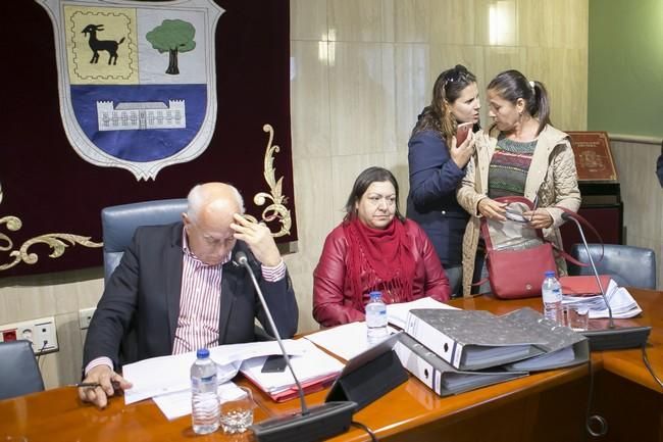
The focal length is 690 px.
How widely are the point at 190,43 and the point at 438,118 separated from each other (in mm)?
1086

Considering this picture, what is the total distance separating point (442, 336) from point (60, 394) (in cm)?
95

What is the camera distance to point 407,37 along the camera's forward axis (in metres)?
3.53

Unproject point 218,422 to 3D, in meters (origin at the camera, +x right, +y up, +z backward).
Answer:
(-0.25, -0.44, -1.51)

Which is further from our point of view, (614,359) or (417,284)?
(417,284)

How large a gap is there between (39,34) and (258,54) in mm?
909

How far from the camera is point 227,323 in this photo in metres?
2.04

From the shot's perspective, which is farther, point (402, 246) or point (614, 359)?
point (402, 246)

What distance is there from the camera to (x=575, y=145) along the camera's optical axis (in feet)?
12.7

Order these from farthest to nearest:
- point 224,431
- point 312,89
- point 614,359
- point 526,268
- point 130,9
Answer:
point 312,89, point 130,9, point 526,268, point 614,359, point 224,431

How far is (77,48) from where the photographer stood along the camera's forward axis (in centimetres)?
268

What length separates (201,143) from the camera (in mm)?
3006

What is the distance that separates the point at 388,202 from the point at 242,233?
2.51 feet

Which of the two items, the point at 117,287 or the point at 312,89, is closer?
the point at 117,287

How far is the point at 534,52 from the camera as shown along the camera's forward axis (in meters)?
3.96

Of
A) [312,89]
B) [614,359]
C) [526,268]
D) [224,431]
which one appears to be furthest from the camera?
[312,89]

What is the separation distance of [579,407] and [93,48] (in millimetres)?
2174

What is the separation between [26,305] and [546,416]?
199 centimetres

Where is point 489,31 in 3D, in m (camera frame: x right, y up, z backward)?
(0.86, 1.03, -3.78)

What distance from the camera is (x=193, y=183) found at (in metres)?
3.01

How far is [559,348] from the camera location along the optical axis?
1.75m

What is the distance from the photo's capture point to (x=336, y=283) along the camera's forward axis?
8.01 ft

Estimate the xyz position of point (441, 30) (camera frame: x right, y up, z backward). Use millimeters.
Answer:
(572, 996, -3621)
